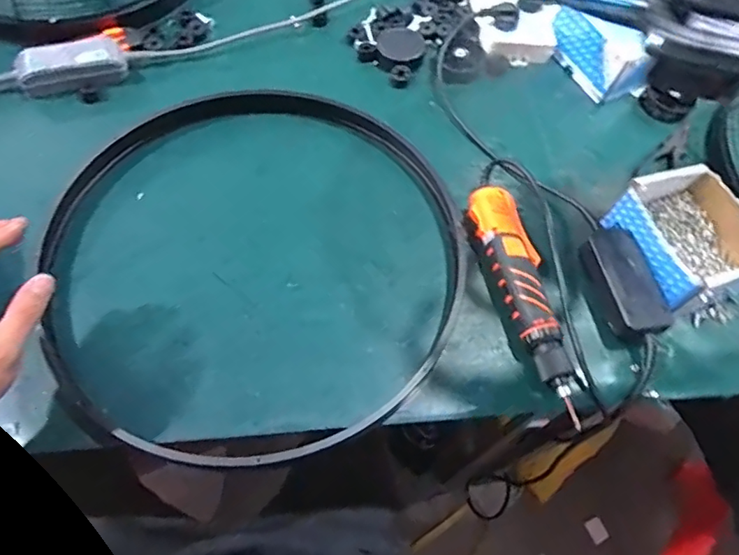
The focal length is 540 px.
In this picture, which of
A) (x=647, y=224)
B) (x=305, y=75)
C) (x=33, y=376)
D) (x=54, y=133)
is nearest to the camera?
(x=33, y=376)

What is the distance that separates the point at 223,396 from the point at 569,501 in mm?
958

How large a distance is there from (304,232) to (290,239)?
0.020 m

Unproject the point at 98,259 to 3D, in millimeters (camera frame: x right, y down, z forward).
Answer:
(-287, -19, 576)

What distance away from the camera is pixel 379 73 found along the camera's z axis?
72.6 cm

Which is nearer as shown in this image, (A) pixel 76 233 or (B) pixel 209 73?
(A) pixel 76 233

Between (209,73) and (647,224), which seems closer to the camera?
(647,224)

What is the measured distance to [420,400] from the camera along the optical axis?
533 mm

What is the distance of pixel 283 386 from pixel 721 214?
0.502 metres

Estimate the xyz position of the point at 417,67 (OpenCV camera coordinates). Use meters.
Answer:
(0.064, -0.281, 0.725)

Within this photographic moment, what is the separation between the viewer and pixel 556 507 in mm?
1184

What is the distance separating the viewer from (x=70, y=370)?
0.509m

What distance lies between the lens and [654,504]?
1130mm

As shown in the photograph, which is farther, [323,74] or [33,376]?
[323,74]

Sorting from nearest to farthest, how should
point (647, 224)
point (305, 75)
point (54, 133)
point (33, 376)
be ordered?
1. point (33, 376)
2. point (647, 224)
3. point (54, 133)
4. point (305, 75)

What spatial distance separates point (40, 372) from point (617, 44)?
740 mm

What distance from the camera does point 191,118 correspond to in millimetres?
663

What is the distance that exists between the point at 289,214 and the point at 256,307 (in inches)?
5.05

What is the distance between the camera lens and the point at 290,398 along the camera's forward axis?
527 millimetres

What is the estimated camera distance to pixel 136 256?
1.903 ft

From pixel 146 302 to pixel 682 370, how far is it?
0.547 meters

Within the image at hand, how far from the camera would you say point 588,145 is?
0.700 m

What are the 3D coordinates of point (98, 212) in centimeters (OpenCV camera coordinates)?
(-30.2, -7.2, 60.4)
